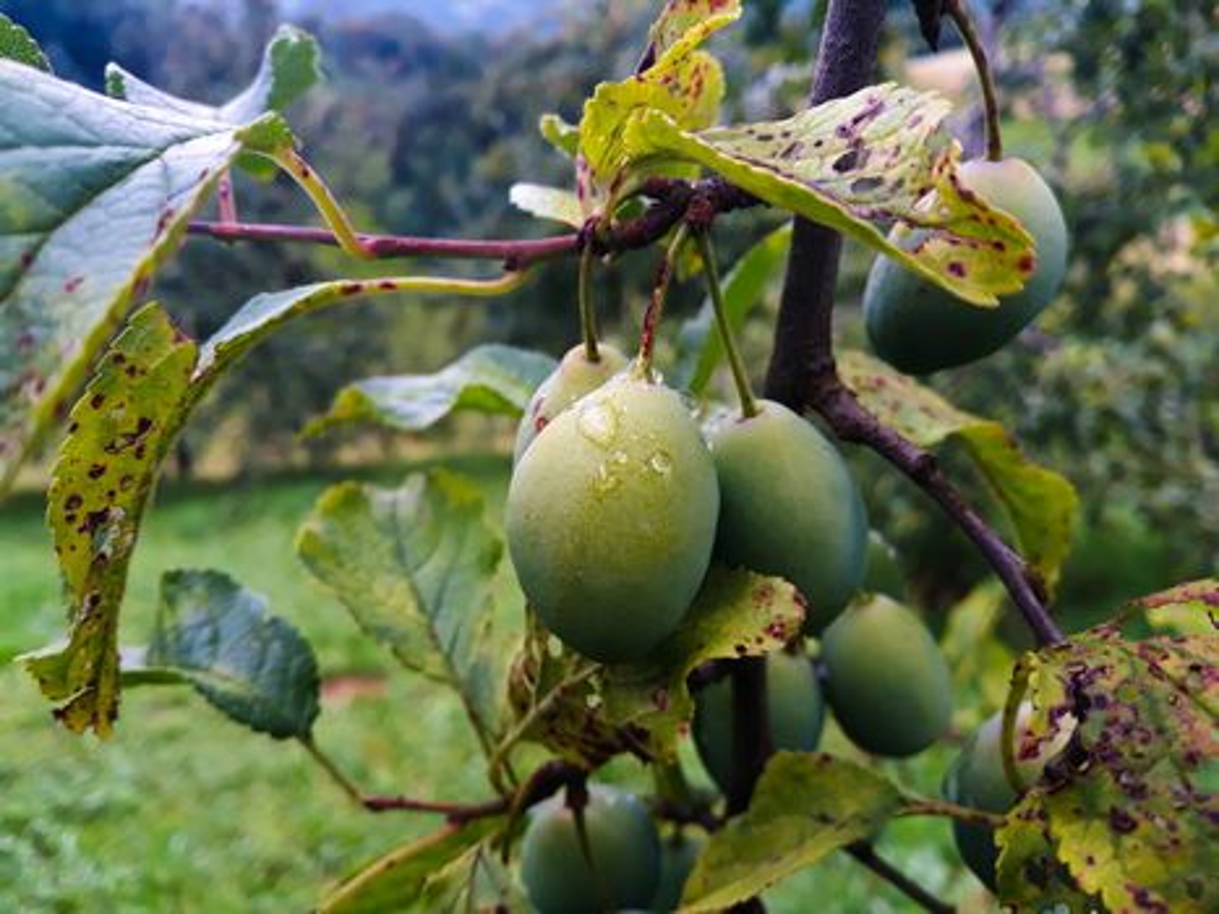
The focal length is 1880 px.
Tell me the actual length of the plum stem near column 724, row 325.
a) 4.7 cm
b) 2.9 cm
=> b
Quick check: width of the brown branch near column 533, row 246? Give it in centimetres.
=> 0.4 cm
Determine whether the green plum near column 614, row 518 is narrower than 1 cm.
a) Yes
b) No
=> b
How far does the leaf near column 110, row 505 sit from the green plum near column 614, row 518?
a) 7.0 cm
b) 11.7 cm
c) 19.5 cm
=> a
